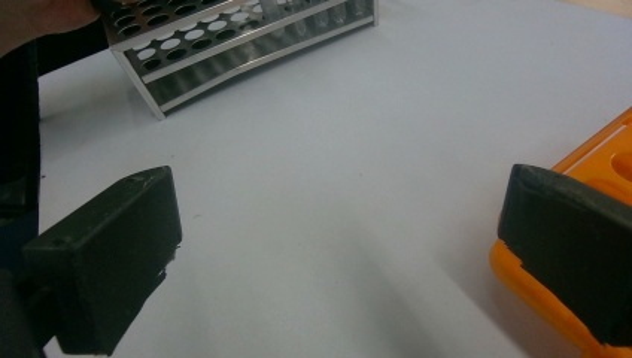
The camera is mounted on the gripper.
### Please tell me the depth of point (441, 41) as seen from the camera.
30.6 cm

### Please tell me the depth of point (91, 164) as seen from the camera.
27.1 cm

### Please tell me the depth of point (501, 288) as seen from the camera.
15.8 cm

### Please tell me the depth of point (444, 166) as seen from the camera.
21.1 cm

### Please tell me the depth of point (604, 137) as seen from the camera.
14.6 cm

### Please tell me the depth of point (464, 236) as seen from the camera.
17.8 cm

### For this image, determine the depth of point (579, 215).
6.6 cm

